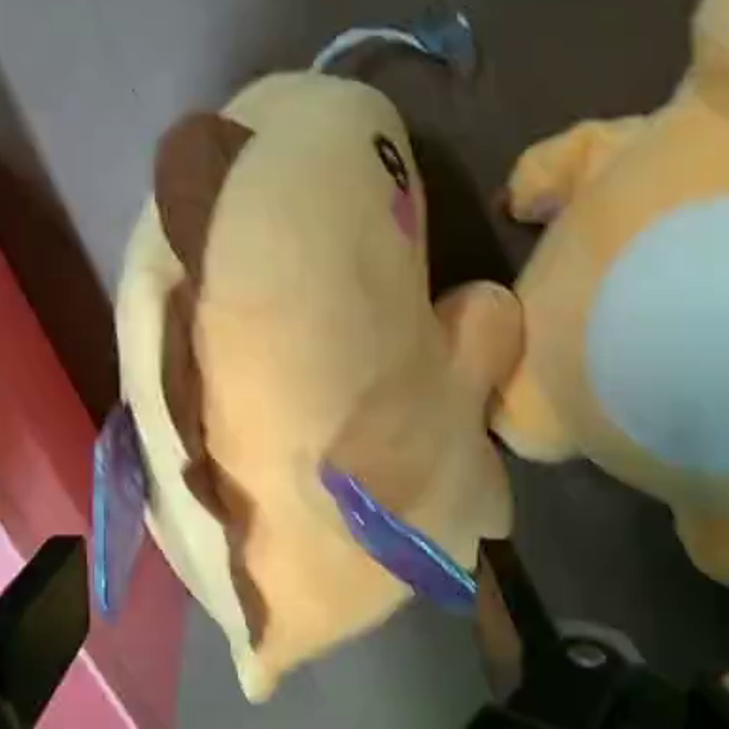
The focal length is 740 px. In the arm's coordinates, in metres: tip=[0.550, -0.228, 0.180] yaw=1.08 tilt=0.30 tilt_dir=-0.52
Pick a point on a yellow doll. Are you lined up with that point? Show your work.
Yellow doll: at (722, 289)
Where the gripper would land: (298, 426)
Gap right in the picture ≈ 0.125 m
Gap up in the picture ≈ 0.028 m
Picture right, in the arm's axes = (cos(yaw), sin(yaw)) = (cos(1.08), sin(1.08)) = (0.471, 0.882)
Picture up, in the arm's axes = (-sin(yaw), cos(yaw)) = (-0.882, 0.471)
Move = gap right × picture right + gap up × picture up = 0.125 × (0.471, 0.882) + 0.028 × (-0.882, 0.471) = (0.034, 0.123) m
New position = tip + move = (0.550, -0.228) + (0.034, 0.123) = (0.584, -0.105) m
Distance to move = √(0.034² + 0.123²) = 0.128 m
Lined up (within 0.02 m)? 0.128 ≥ 0.02, so no
